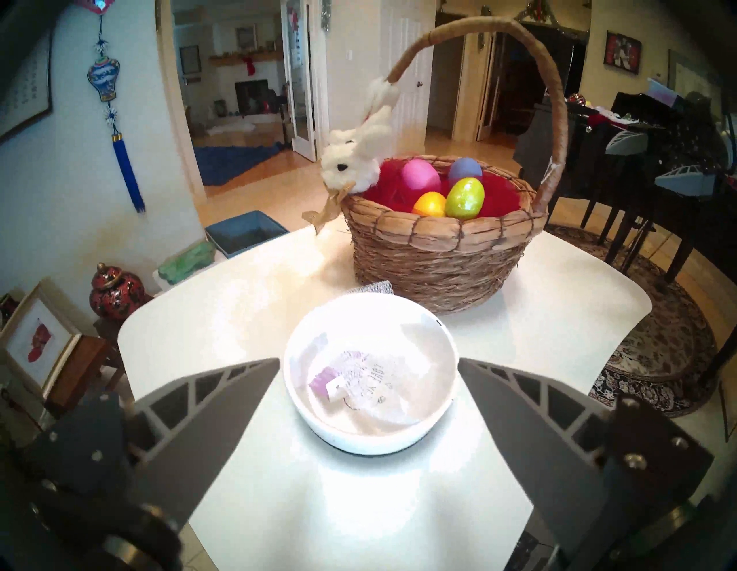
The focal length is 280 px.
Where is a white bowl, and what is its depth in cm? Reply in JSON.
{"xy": [377, 324], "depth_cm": 27.1}
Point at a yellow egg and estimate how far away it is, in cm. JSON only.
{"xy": [431, 205], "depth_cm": 27.9}
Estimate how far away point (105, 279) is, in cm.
85.8
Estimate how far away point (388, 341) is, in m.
0.267
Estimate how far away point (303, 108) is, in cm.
334.1
